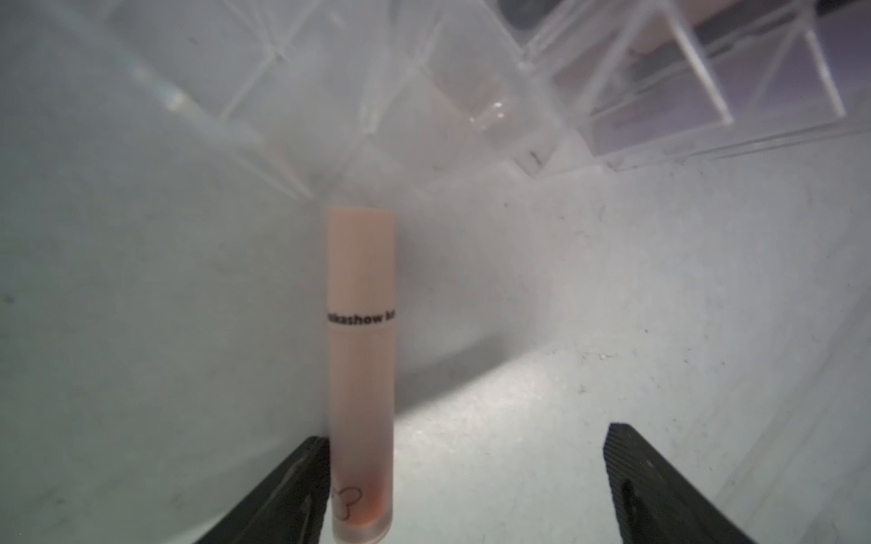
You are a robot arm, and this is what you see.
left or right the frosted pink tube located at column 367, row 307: left
